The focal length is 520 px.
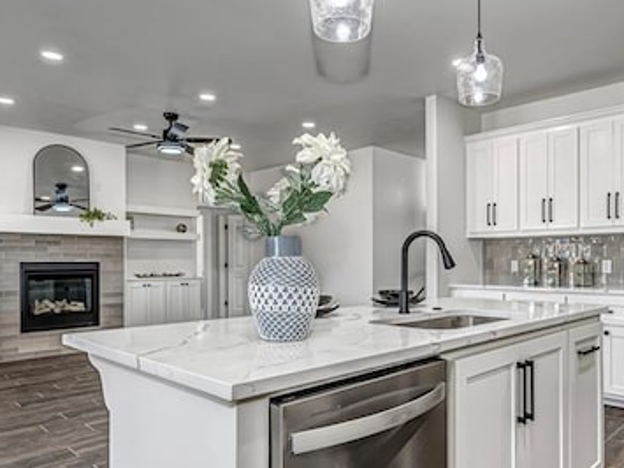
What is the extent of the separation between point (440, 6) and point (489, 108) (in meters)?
2.41

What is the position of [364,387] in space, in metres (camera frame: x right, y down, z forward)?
(0.13, 0.37, 1.21)

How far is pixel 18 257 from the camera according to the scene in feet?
20.9

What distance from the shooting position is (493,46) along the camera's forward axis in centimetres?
375

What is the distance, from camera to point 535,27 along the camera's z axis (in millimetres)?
3427

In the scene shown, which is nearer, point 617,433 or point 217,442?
point 217,442

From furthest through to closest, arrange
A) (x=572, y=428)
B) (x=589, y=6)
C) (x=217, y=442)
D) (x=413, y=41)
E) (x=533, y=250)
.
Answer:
(x=533, y=250)
(x=413, y=41)
(x=589, y=6)
(x=572, y=428)
(x=217, y=442)

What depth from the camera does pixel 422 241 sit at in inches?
265

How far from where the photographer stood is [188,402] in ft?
3.75

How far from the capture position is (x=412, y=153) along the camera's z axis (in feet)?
25.3

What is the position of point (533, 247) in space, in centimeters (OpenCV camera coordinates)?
(222, 14, 499)

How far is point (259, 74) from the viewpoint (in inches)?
179

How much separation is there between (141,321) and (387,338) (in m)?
6.55

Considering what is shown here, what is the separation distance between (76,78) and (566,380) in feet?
14.8

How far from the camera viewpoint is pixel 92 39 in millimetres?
3917

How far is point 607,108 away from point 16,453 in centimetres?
502

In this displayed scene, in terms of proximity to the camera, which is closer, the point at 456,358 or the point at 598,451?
the point at 456,358

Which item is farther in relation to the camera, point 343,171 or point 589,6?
point 589,6

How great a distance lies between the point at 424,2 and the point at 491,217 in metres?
2.44

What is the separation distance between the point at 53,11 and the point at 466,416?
3.47 m

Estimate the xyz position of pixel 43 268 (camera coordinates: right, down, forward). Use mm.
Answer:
(-3188, 428, 6525)

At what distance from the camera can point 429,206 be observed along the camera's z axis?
4.86 metres

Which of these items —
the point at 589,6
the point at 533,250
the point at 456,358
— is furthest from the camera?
the point at 533,250
